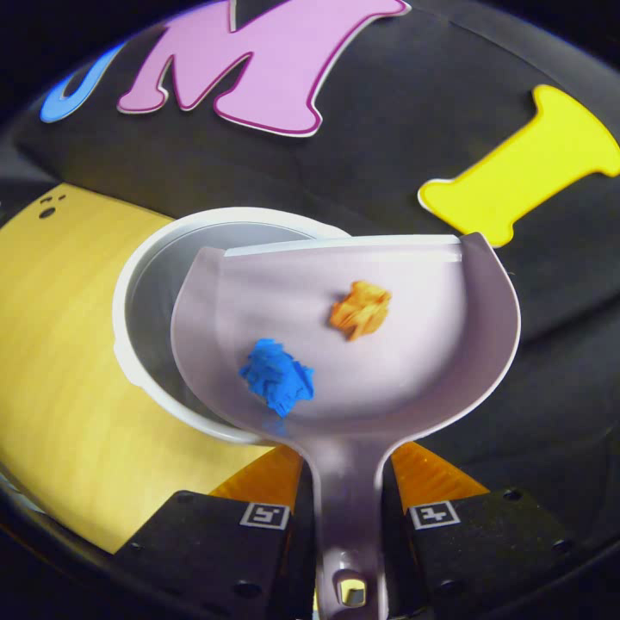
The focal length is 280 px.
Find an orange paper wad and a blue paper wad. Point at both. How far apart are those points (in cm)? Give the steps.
Orange paper wad: pixel (360, 310), depth ≈ 17.4 cm
Blue paper wad: pixel (277, 377), depth ≈ 15.7 cm
Offset in the image plane ≈ 6.8 cm
Depth offset = 17.4 − 15.7 = 1.7 cm
Distance = √(offset in the image plane² + depth offset²) = √(6.8² + 1.7²) = 7.0 cm
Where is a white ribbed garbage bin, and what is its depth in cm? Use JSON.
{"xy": [142, 301], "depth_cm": 17.9}
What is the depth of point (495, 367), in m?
0.132
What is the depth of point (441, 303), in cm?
17.7
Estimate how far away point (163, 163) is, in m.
0.301
